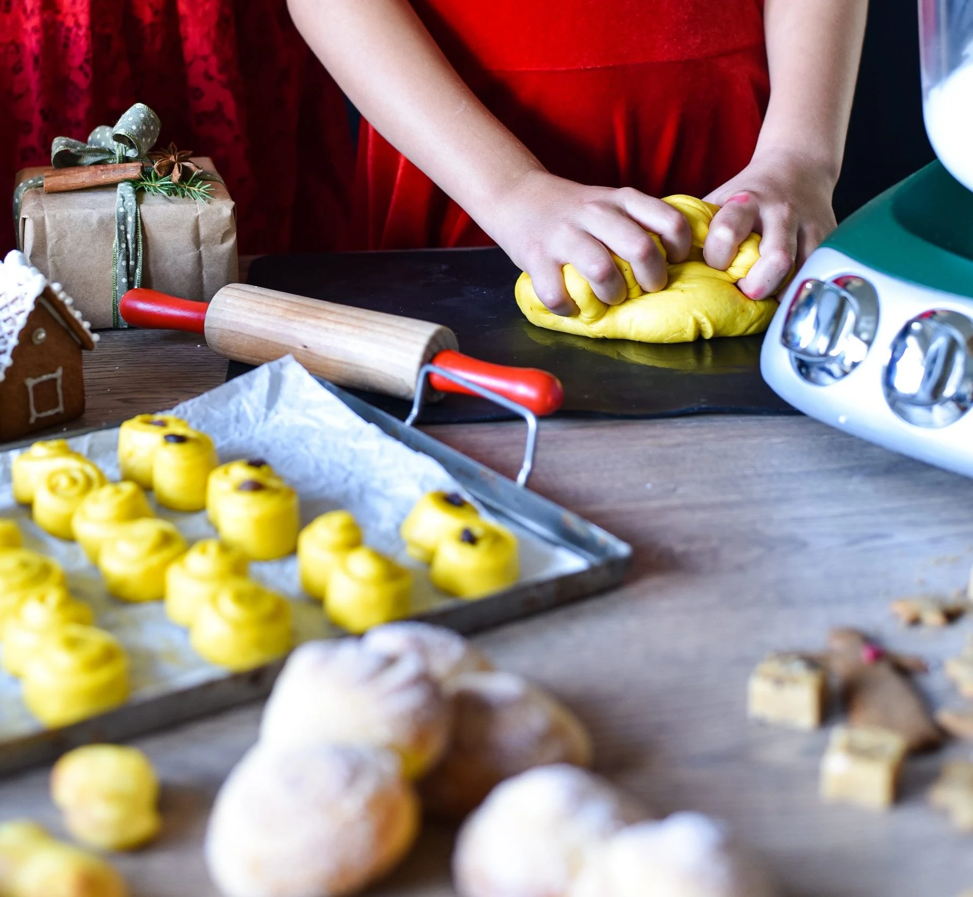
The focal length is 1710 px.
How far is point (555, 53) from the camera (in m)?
1.73
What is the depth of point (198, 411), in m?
1.29
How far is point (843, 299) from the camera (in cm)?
122.4
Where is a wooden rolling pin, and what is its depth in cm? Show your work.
Pixel: (337, 341)
Opposite edges: (123, 298), (562, 392)
Span in the image = √((562 - 123)² + (392 - 298)²) = 449 px
Real span ≈ 35.0 cm
Depth = focal length · real span / span in the image = 1710 · 35.0 / 449 = 133.3 cm
